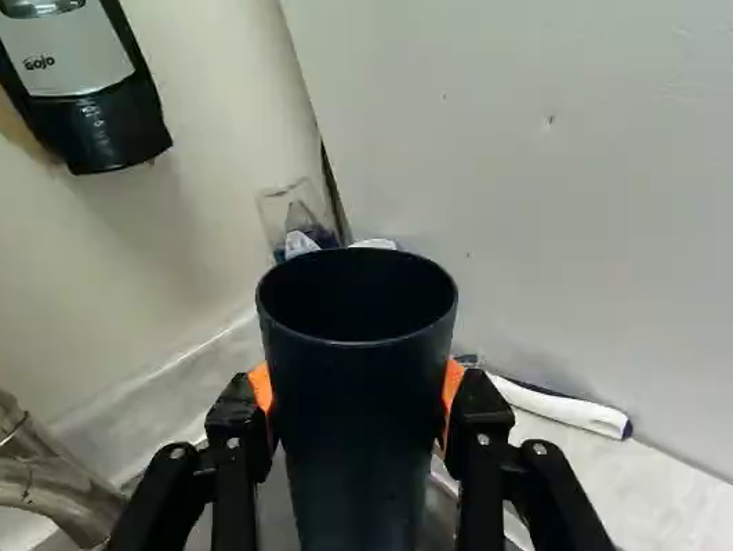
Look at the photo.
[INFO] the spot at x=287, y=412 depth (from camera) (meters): 0.111
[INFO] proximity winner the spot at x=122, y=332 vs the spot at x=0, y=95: spot at x=0, y=95
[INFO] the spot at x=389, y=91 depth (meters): 0.312
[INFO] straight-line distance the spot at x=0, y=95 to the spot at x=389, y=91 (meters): 0.354
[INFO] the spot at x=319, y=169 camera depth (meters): 0.488
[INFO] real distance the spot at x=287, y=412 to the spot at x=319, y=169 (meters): 0.429
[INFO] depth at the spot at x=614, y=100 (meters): 0.192
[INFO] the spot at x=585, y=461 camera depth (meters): 0.267
